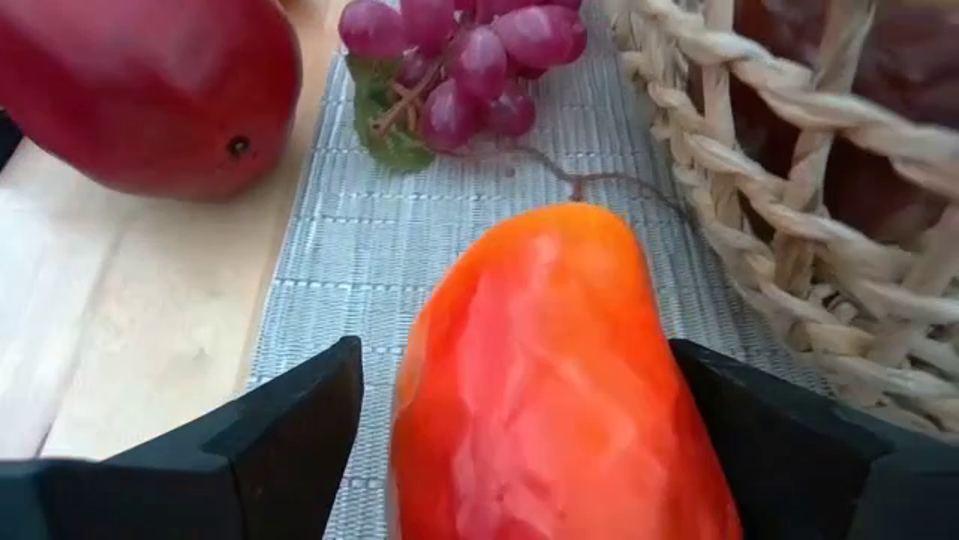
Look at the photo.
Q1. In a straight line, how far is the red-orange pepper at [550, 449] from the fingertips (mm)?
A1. roughly 35 millimetres

